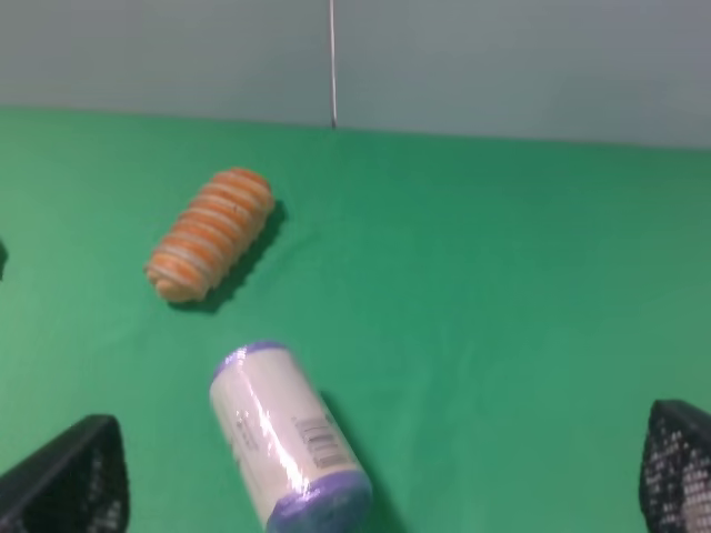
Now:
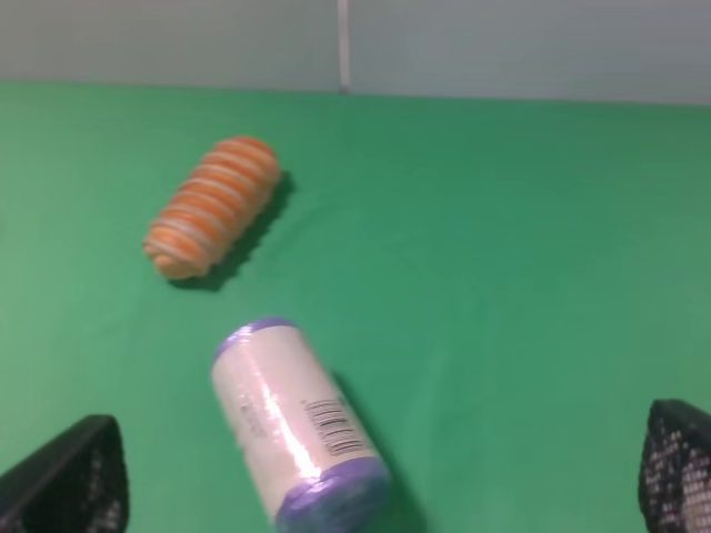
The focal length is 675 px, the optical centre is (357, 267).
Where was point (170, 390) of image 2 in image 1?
[170, 406]
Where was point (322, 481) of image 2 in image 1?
[310, 491]
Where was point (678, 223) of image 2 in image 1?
[641, 255]
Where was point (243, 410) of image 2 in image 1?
[239, 425]
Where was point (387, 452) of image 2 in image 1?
[369, 465]
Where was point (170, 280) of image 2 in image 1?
[170, 302]
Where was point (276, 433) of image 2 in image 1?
[268, 447]
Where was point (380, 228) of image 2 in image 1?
[366, 255]
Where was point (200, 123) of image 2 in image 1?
[198, 153]
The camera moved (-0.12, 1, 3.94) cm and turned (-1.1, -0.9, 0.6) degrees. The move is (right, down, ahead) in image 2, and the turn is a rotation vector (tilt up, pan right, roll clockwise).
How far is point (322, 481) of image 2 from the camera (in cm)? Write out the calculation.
In image 1: (310, 491)
Lens distortion: small
Corrected for the turn = (310, 491) rotated by (1.1, 0.9, -0.6) degrees = (323, 477)
Disparity in y = 477 − 481 = -4 px, too small to triangulate
Depth ≈ 32.0 cm
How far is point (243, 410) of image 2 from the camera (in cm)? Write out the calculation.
In image 1: (239, 425)
Lens distortion: small
Corrected for the turn = (239, 425) rotated by (1.1, 0.9, -0.6) degrees = (252, 412)
Disparity in x = 252 − 243 = 9 px, too small to triangulate
Depth ≈ 35.7 cm
